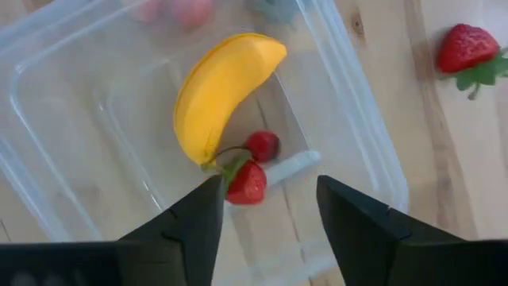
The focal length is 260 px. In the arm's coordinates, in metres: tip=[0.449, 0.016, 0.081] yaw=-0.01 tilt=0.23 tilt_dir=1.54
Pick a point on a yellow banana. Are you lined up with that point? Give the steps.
Yellow banana: at (226, 90)
Going straight down, the gripper lands at: (267, 154)
Error right in the image ≈ -0.025 m
Error up in the image ≈ 0.042 m
Image right, in the arm's axes = (cos(yaw), sin(yaw)) = (cos(-0.01), sin(-0.01)) = (1.000, -0.010)
Image up, in the arm's axes = (-sin(yaw), cos(yaw)) = (0.010, 1.000)
Move = error right · image right + error up · image up = -0.025 · (1.000, -0.010) + 0.042 · (0.010, 1.000) = (-0.025, 0.042) m
New position = tip + move = (0.449, 0.016) + (-0.025, 0.042) = (0.424, 0.058) m
Length of the move = √((-0.025)² + 0.042²) = 0.049 m
Lined up (within 0.02 m)? 0.049 ≥ 0.02, so no
